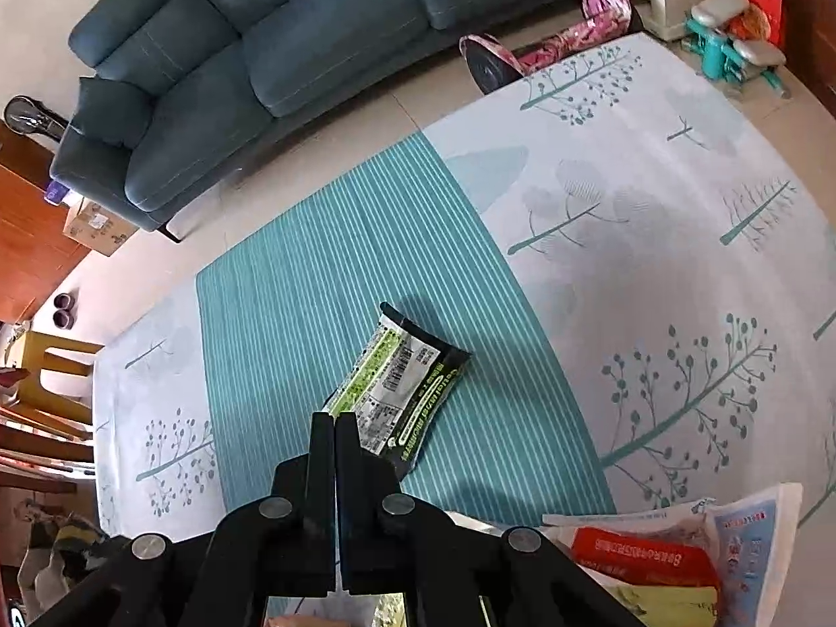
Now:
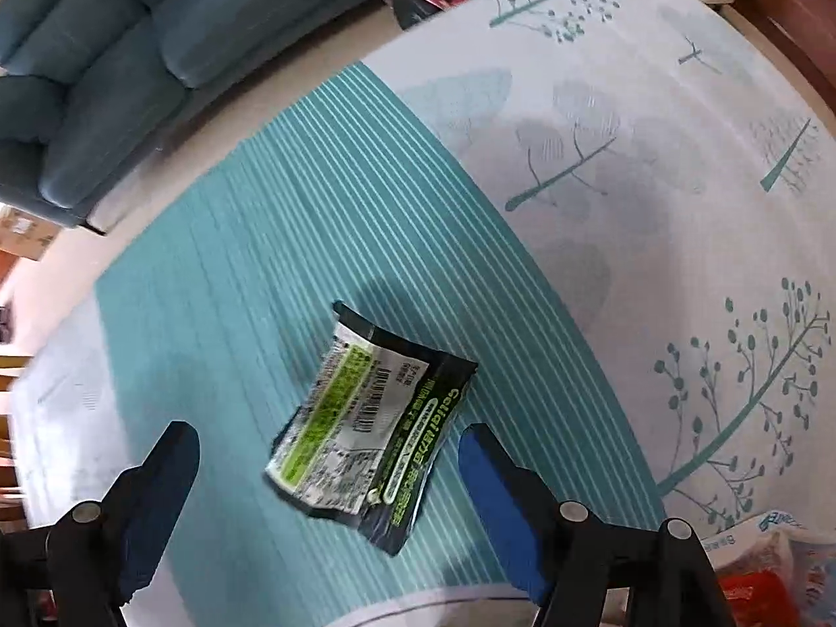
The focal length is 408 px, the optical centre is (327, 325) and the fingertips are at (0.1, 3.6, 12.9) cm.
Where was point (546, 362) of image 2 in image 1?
[522, 361]
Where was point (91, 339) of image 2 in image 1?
[183, 318]
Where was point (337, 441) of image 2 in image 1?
[371, 393]
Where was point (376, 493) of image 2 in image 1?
[393, 439]
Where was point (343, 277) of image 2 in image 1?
[394, 288]
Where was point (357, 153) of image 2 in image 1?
[410, 202]
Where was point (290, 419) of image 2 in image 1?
[341, 379]
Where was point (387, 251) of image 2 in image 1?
[424, 274]
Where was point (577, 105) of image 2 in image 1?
[573, 178]
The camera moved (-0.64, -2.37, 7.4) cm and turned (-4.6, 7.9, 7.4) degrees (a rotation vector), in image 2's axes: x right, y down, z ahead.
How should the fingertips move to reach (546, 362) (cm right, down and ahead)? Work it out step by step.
In image 1: (522, 361)
Lens distortion: large, but it mostly cancels out here
With the camera's turn undone = (522, 361) rotated by (4.6, -7.9, -7.4) degrees = (457, 307)
Disparity in x = 457 - 546 = -89 px
Pixels from centre = 457 - 327 = 130 px
Depth = (focal length * move right - pixels from centre * move ahead) / disparity = (408 * (-0.64) - 130 * 7.4) / (-89) = (-261.12 - 962) / (-89) = -1223.12 / (-89) = 13.7 cm
Right of the camera: about 8.3 cm
Down from the camera: about 1.4 cm
Offset = (right, down, depth) - fingertips = (8.3, 1.4, 13.7) - (0.1, 3.6, 12.9) = (8.2, -2.2, 0.8) cm
Is that point where the fingertips would close? no
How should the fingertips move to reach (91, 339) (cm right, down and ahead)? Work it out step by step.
In image 1: (183, 318)
Lens distortion: large, but it mostly cancels out here
With the camera's turn undone = (183, 318) rotated by (4.6, -7.9, -7.4) degrees = (114, 307)
Disparity in y = 307 - 339 = -32 px
Pixels from centre = 307 - 325 = -18 px
Depth = (focal length * move down - pixels from centre * move ahead) / disparity = (408 * (-2.37) - (-18) * 7.4) / (-32) = (-966.96 - (-133.2)) / (-32) = -833.76 / (-32) = 26.1 cm
Right of the camera: about -17.2 cm
Down from the camera: about 1.0 cm
Offset = (right, down, depth) - fingertips = (-17.2, 1.0, 26.1) - (0.1, 3.6, 12.9) = (-17.3, -2.6, 13.2) cm
Is that point where the fingertips would close? no
